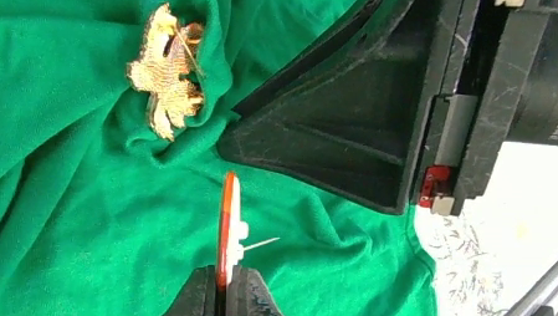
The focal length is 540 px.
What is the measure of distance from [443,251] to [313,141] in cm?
23.8

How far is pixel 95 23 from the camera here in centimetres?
18.2

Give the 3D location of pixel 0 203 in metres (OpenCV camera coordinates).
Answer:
(-0.088, 0.014, 0.161)

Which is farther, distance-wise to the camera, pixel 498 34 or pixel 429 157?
pixel 429 157

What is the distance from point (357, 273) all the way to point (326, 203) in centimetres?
5.7

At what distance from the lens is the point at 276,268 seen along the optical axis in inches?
9.91

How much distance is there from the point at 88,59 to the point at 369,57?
93mm

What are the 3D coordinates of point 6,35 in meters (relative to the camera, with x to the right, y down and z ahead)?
(-0.087, -0.039, 0.167)

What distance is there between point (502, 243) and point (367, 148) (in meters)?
0.349

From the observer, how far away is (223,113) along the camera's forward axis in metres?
0.226

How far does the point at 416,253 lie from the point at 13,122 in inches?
10.80

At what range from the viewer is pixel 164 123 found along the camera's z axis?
19.3 centimetres

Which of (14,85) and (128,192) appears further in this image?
(128,192)

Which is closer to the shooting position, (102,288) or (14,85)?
(14,85)

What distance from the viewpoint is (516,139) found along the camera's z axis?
0.614ft

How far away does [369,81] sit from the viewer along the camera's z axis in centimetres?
18.4

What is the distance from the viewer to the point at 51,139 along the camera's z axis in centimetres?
17.6

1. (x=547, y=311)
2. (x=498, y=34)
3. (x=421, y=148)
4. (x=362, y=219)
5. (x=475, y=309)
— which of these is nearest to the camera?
(x=498, y=34)

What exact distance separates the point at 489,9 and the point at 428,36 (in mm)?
17

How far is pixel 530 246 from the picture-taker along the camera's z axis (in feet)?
1.774

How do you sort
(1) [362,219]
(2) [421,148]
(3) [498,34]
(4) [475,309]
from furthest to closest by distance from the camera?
(4) [475,309] > (1) [362,219] > (2) [421,148] > (3) [498,34]

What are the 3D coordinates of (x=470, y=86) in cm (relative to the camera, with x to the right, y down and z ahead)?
(5.8, -2.1, 17.2)

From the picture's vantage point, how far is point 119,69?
18.6 centimetres
